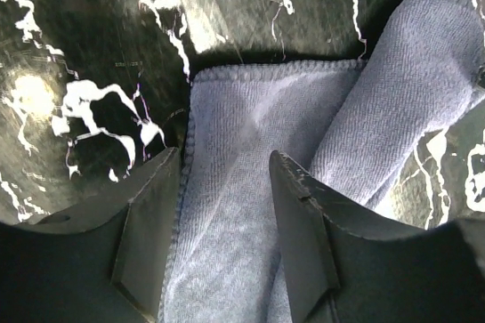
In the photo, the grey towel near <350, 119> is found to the right of the gripper.
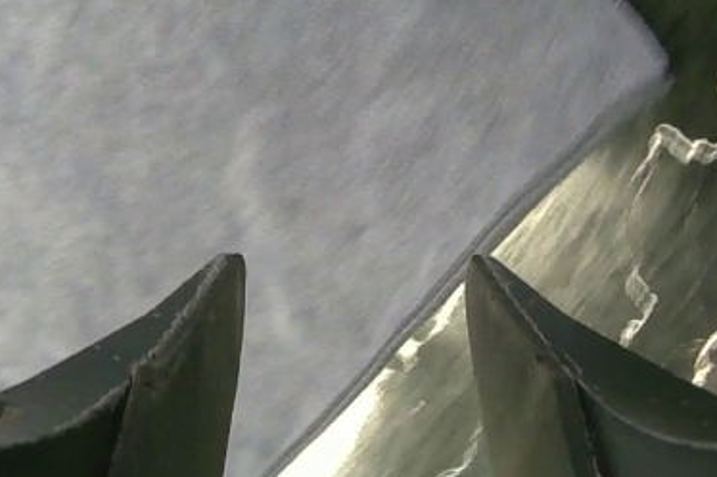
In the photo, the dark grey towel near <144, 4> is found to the left of the gripper.
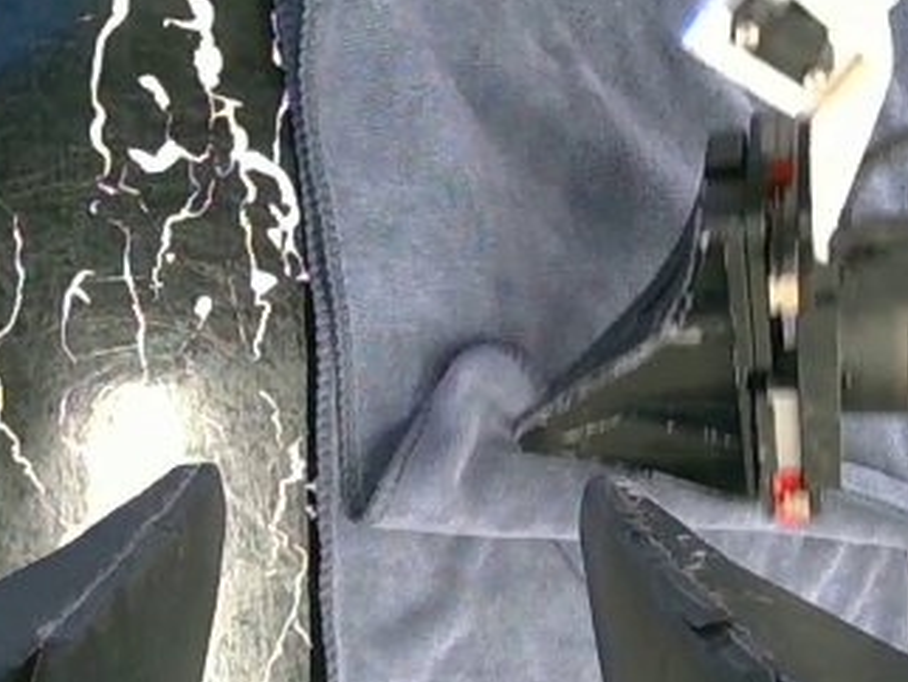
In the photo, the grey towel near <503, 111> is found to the right of the gripper.
